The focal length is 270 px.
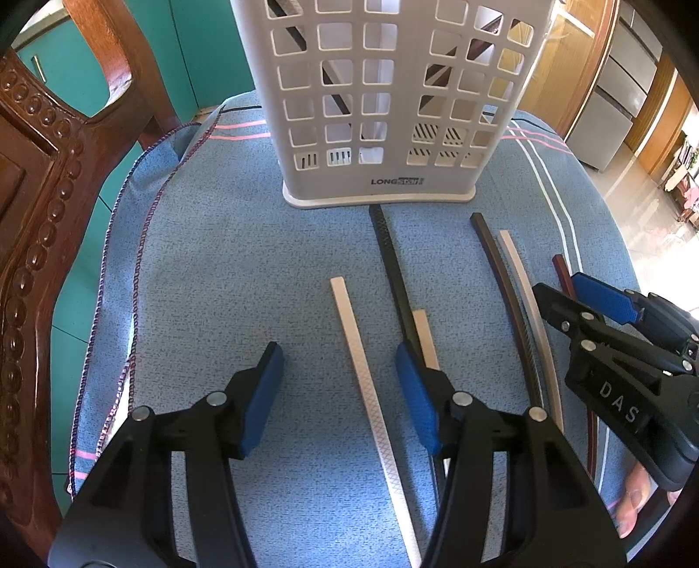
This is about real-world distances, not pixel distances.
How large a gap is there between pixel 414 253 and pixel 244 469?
0.142m

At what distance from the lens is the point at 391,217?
15.8 centimetres

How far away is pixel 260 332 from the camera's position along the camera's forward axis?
4.92 inches

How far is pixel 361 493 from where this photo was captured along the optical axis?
0.304ft

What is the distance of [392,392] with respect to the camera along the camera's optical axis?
114 mm

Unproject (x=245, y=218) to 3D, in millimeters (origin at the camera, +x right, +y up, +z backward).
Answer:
(-57, 39, -154)

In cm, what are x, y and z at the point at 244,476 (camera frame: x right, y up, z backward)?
(-4.3, -8.9, -9.4)

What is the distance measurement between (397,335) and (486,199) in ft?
0.399

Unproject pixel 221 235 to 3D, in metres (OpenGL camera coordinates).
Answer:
(-0.069, 0.028, -0.147)

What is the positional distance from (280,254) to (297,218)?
27mm

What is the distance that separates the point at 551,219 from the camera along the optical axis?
0.493 feet

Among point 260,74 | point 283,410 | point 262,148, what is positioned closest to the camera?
point 260,74

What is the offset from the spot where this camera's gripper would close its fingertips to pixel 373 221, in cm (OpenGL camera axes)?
(2.1, 7.1, -2.5)

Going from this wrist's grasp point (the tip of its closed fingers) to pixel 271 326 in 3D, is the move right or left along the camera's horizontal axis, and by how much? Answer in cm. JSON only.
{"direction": "left", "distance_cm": 3.2}

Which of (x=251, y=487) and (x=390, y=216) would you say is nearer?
(x=251, y=487)

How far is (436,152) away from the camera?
129 mm

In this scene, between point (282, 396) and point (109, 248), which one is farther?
point (109, 248)

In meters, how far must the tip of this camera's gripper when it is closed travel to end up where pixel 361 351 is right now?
0.014

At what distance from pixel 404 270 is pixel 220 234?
0.353 ft

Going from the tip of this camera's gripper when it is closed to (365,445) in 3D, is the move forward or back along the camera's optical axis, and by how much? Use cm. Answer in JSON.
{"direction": "back", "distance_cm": 2.7}

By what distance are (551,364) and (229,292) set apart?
0.609 feet

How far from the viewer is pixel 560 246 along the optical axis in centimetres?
14.2

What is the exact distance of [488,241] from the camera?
14.4 cm

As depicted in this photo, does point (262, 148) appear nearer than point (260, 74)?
No

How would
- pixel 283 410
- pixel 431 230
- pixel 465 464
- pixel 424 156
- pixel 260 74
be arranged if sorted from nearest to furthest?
1. pixel 465 464
2. pixel 260 74
3. pixel 283 410
4. pixel 424 156
5. pixel 431 230

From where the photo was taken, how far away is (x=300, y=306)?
132mm
